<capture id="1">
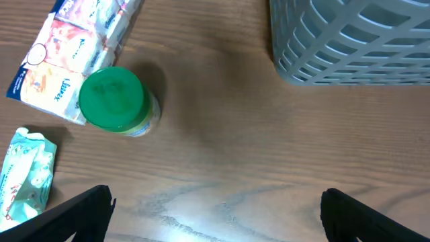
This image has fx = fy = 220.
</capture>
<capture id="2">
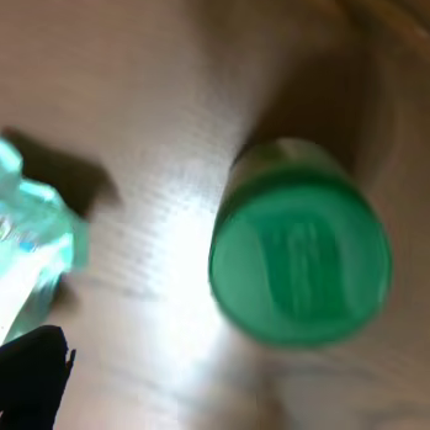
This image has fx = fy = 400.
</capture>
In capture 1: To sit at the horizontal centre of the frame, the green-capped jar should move right.
